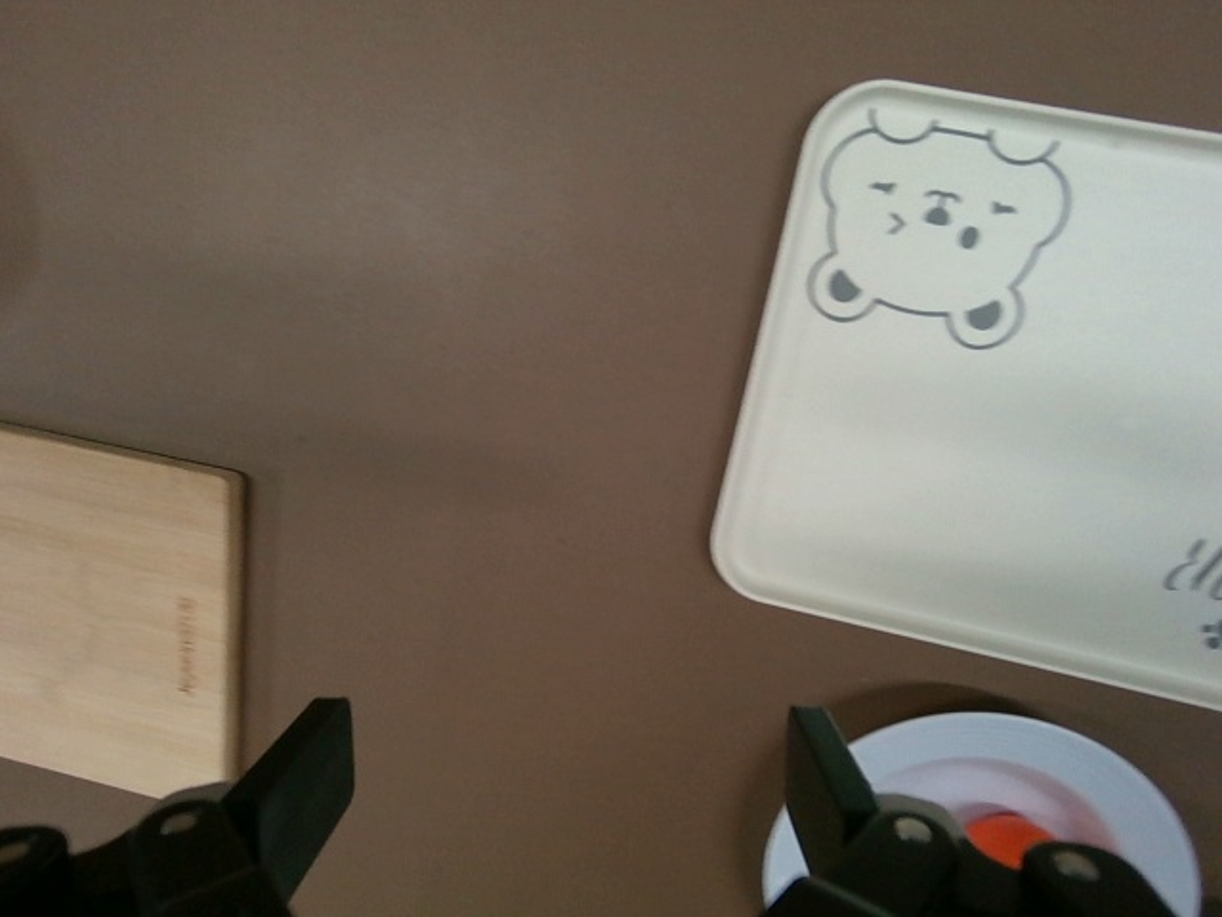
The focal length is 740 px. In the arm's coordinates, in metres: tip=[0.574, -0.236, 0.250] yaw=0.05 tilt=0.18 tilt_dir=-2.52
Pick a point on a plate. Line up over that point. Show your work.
Plate: pixel (1032, 767)
Going straight down, the gripper lands at: (666, 494)
Offset right in the image ≈ 0.194 m
Offset up in the image ≈ -0.141 m
Image right, in the arm's axes = (cos(yaw), sin(yaw)) = (cos(0.05), sin(0.05)) = (0.999, 0.050)
Image up, in the arm's axes = (-sin(yaw), cos(yaw)) = (-0.050, 0.999)
Move = offset right × image right + offset up × image up = 0.194 × (0.999, 0.050) + (-0.141) × (-0.050, 0.999) = (0.201, -0.131) m
Goal = tip + move = (0.574, -0.236) + (0.201, -0.131) = (0.775, -0.367) m
Length of the move = √(0.201² + (-0.131)²) = 0.240 m
Lined up before the move (within 0.02 m)? 0.240 ≥ 0.02, so no
